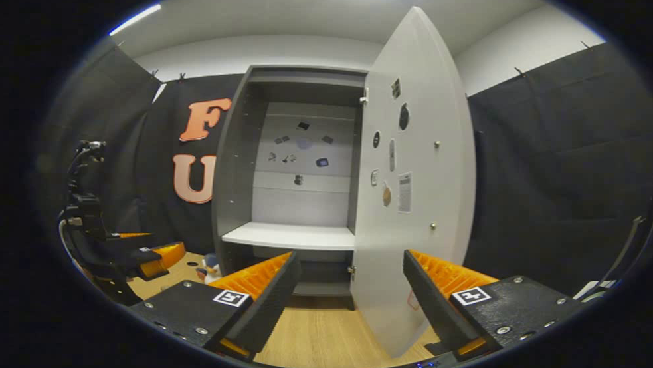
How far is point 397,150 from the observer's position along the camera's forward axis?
0.286 meters

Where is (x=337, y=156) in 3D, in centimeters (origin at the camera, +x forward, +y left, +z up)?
(84.0, -4.5, 12.3)

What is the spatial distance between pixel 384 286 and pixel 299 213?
0.563 m

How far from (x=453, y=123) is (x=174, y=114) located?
49.48 inches

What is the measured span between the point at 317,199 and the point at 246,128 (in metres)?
0.399

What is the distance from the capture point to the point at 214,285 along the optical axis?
0.090 meters

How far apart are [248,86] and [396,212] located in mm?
596

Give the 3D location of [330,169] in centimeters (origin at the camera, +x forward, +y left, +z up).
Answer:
(83.4, -1.5, 6.5)

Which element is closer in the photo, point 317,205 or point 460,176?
point 460,176

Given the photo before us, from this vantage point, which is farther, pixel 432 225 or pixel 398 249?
pixel 398 249

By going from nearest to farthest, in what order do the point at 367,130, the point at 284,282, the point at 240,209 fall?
the point at 284,282 < the point at 367,130 < the point at 240,209

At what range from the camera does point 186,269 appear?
699 mm

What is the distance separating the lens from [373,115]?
428 mm

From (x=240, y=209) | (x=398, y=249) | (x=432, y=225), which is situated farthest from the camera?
(x=240, y=209)

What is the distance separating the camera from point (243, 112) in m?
0.576

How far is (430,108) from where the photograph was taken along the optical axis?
19.6 cm

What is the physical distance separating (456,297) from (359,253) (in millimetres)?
428

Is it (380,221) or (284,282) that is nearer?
(284,282)

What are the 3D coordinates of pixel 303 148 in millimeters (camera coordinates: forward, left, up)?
(834, 92, 162)

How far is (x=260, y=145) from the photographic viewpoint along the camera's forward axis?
32.19 inches

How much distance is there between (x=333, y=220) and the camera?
2.703 feet

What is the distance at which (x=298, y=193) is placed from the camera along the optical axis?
32.24 inches

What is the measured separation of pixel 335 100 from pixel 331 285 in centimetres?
75.6
